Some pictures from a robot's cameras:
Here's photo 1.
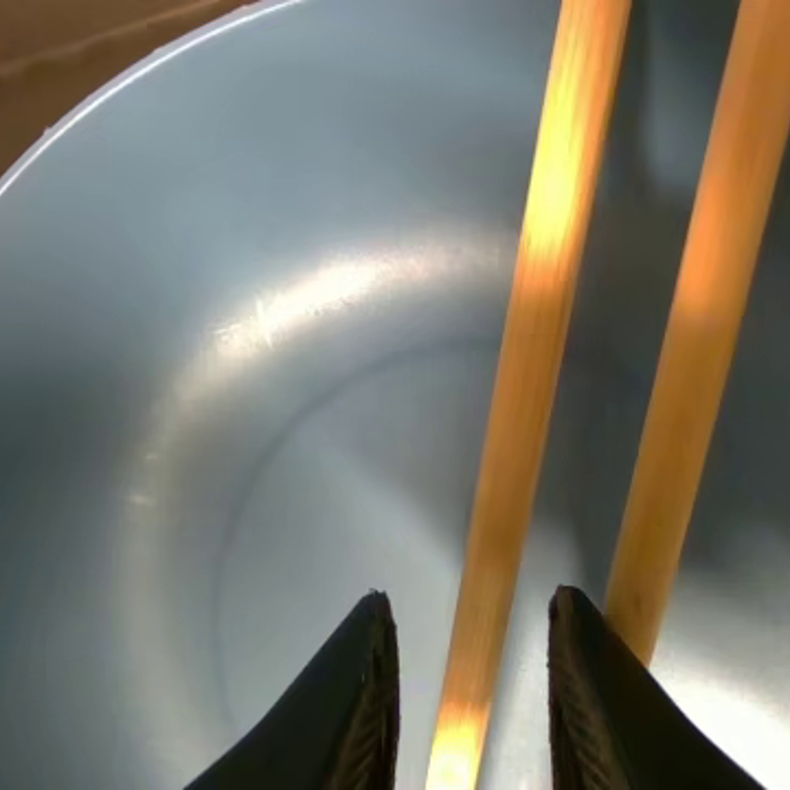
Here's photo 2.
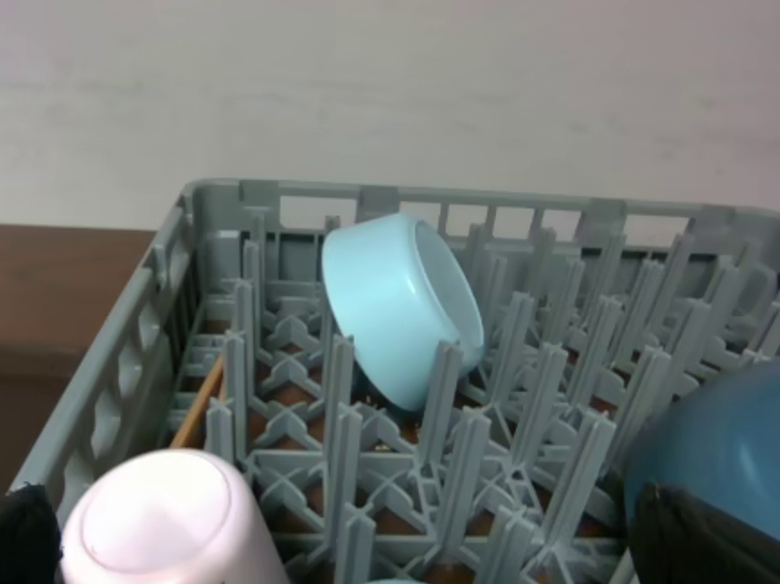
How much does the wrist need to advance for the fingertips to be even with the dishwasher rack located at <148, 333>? Still 21.5 cm.
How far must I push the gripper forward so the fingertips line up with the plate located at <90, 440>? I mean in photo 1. It's 4.8 cm.
